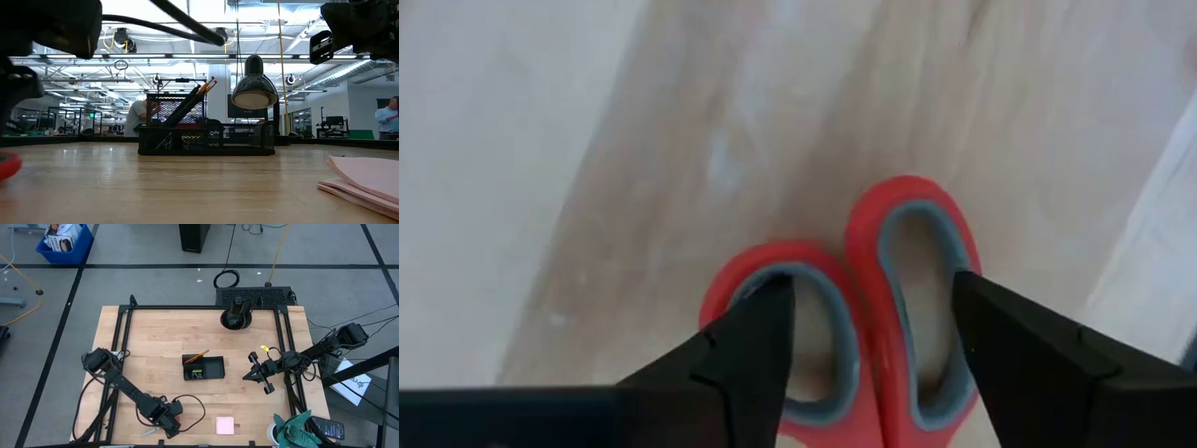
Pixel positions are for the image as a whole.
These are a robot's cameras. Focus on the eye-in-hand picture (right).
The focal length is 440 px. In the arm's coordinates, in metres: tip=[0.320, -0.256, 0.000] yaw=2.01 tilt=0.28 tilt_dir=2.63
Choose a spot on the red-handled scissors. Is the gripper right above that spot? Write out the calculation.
Red-handled scissors: at (881, 302)
Spot straight below the gripper: (871, 286)
Error right in the picture ~ 0.002 m
Error up in the picture ~ -0.003 m
Picture right, in the arm's axes = (cos(yaw), sin(yaw)) = (cos(2.01), sin(2.01)) = (-0.425, 0.905)
Picture up, in the arm's axes = (-sin(yaw), cos(yaw)) = (-0.905, -0.425)
Move = error right * picture right + error up * picture up = 0.002 * (-0.425, 0.905) + (-0.003) * (-0.905, -0.425) = (0.002, 0.003) m
Goal = tip + move = (0.320, -0.256) + (0.002, 0.003) = (0.322, -0.253) m
Distance to move = sqrt(0.002**2 + 0.003**2) = 0.004 m
Lined up (within 0.02 m)? 0.004 < 0.02, so yes
